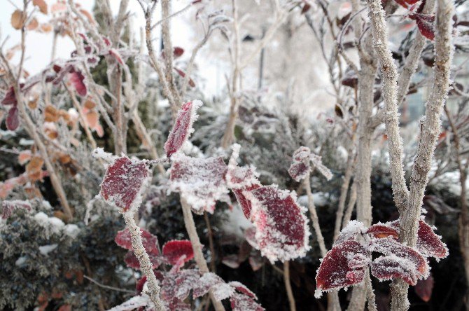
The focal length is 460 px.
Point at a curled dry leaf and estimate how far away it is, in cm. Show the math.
Pixel: (182, 127)
Opposite edges: (167, 156), (195, 100)
Size in the image = √((195 − 167)² + (156 − 100)²) = 63 px
Actual size ≈ 4.0 cm
Depth = focal length × actual size ÷ size in the image = 460 × 4.0 ÷ 63 = 29.2 cm
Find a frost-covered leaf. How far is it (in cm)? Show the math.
Pixel: (278, 223)
Opposite edges: (264, 186), (292, 258)
Size in the image = √((292 − 264)² + (258 − 186)²) = 77 px
Actual size ≈ 4.6 cm
Depth = focal length × actual size ÷ size in the image = 460 × 4.6 ÷ 77 = 27.5 cm
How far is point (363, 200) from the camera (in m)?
0.43
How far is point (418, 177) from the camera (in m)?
0.31
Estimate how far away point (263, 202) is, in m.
0.28
